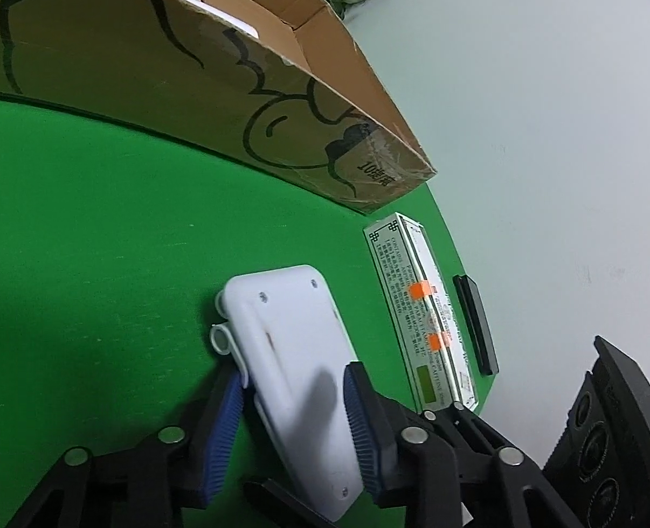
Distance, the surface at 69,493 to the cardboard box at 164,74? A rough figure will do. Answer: 14 cm
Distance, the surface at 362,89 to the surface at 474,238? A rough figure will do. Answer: 43 cm
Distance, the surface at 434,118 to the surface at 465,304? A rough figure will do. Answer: 45 cm
